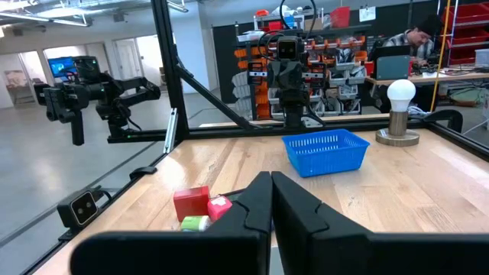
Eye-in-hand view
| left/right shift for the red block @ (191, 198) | 0.095 metres to the left |
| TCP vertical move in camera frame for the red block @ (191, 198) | Down |
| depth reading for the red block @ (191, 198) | 0.385 metres |
